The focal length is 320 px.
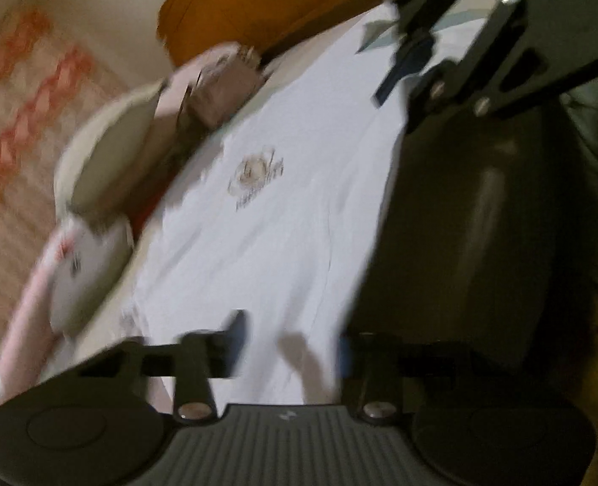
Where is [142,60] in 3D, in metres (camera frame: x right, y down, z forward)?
(-1.234, -1.456, 1.982)

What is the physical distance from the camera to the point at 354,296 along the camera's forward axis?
173 millimetres

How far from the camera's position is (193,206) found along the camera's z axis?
476mm

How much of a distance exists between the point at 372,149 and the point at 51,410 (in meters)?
0.251

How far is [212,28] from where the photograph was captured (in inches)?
43.14

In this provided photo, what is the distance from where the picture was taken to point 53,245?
28.93 inches

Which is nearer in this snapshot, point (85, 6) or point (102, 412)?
point (102, 412)

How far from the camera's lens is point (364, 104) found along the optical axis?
0.296 m

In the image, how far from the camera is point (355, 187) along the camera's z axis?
22.9 centimetres

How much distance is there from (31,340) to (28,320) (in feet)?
0.232

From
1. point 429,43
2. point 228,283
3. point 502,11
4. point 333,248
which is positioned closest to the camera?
point 502,11

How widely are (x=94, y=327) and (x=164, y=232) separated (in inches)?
10.63

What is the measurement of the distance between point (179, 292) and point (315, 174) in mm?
193

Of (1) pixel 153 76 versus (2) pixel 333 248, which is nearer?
(2) pixel 333 248

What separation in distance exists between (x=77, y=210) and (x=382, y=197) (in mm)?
753

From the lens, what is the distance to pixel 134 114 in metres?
0.677

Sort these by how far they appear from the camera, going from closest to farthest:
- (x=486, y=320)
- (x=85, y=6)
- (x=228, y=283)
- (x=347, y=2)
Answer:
(x=486, y=320), (x=228, y=283), (x=347, y=2), (x=85, y=6)

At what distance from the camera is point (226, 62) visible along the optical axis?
0.748 metres

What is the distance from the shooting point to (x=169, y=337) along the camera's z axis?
28.4 cm

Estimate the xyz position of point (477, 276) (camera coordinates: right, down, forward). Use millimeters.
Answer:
(84, 15, 131)

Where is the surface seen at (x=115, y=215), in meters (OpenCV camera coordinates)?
(-0.478, -0.072, 0.725)

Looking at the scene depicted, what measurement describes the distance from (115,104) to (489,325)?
896mm
